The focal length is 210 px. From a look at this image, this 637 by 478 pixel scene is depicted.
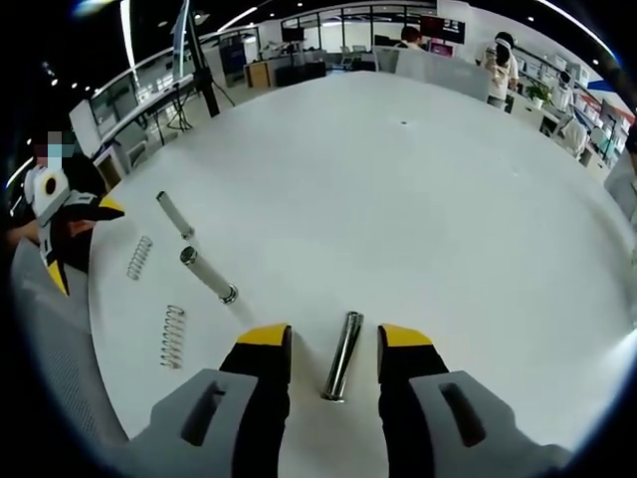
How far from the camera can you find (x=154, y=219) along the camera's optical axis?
217mm

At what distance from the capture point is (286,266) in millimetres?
161

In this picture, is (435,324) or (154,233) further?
(154,233)

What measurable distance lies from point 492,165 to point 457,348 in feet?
0.916

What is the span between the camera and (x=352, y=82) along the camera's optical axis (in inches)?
23.36

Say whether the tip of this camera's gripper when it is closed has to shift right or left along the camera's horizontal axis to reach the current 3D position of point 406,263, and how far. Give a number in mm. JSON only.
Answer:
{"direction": "right", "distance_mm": 57}

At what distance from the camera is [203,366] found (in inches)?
4.33

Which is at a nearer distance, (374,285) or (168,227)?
(374,285)

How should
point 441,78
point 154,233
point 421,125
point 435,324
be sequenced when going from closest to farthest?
point 435,324, point 154,233, point 421,125, point 441,78

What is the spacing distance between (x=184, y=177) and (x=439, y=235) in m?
0.355

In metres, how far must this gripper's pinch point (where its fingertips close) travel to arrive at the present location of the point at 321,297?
0.026

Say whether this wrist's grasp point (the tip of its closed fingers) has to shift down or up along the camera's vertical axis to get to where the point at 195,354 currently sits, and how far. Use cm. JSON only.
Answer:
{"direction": "down", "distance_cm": 2.7}

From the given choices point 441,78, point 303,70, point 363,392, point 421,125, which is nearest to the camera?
point 363,392

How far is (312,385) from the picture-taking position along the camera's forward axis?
0.343 ft

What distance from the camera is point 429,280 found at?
0.143 meters

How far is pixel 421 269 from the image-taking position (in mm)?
149

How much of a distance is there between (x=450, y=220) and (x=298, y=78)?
17.425 feet

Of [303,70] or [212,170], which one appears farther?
[303,70]

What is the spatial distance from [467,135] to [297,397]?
45.1 centimetres

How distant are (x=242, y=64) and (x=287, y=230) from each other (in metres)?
6.419

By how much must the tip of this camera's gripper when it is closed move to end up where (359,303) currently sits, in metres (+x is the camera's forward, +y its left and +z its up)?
(0.012, -0.018, 0.015)

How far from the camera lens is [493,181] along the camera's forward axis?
214 mm

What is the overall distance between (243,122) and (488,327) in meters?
0.521

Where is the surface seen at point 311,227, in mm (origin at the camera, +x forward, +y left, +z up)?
(184, 14, 6)

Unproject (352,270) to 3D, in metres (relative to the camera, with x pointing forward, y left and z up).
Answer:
(0.155, -0.019, -0.027)

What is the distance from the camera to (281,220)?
193mm

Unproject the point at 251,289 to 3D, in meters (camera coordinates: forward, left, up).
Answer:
(0.150, 0.058, -0.042)
